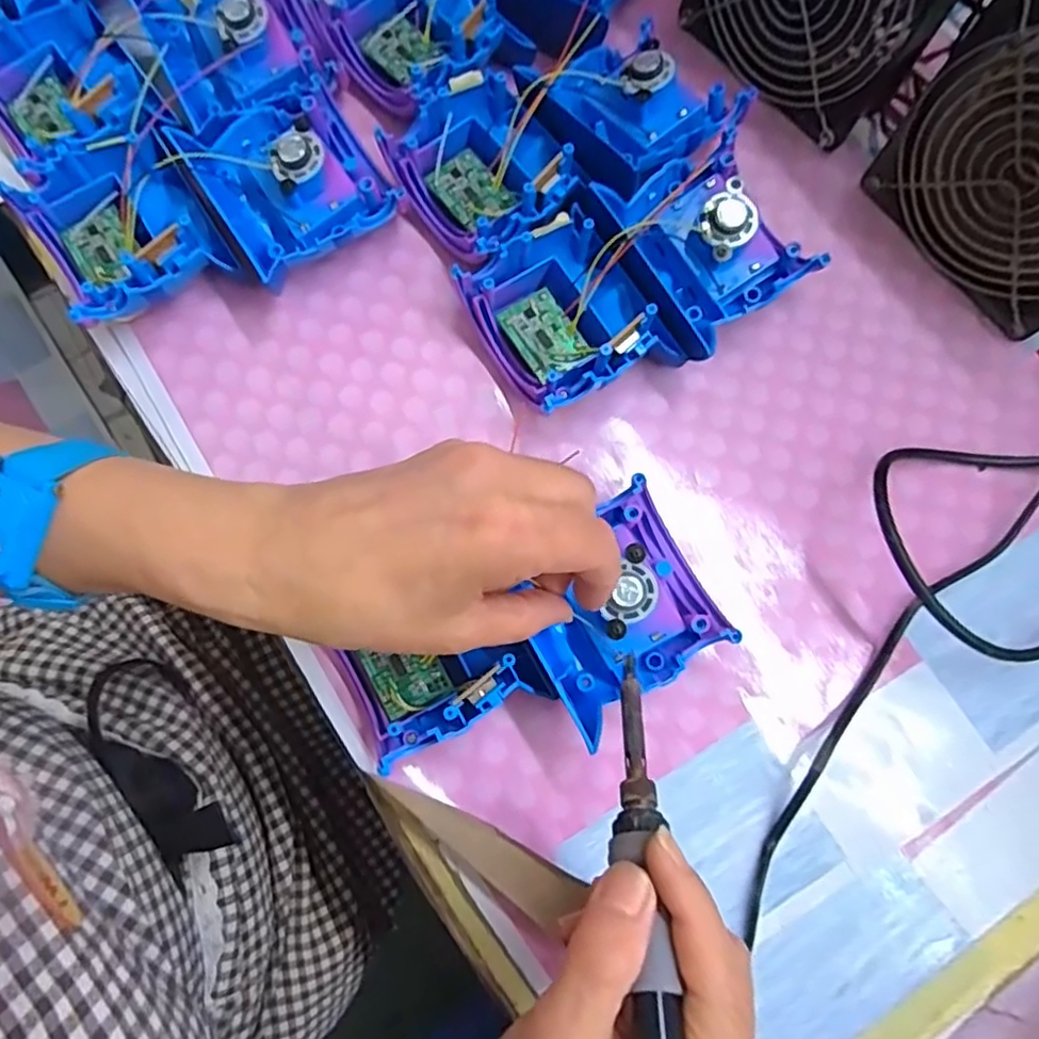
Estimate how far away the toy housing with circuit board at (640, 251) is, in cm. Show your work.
Opposite edges: (499, 367), (752, 201)
Physical size ≈ 14.7 cm
Apparent size = sqrt((752 - 499)^2 + (367 - 201)^2) = 303 px
Focal length ≈ 680 px
Distance from the camera = focal length * physical size / apparent size = 680 * 14.7 / 303 = 33.0 cm
